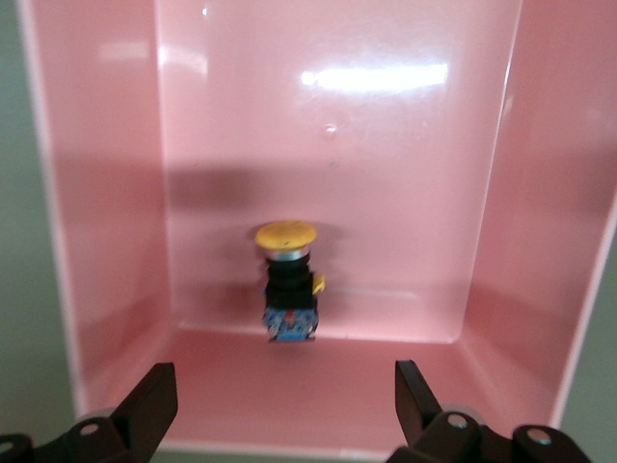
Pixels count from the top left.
[request] Should a rope on the bin at column 106, row 192 be pulled rightwards to centre it in the frame?
[reply] yes
[request] To slide the bin at column 106, row 192 to the horizontal centre of the photo, which way should it move, left or right?
[reply] right
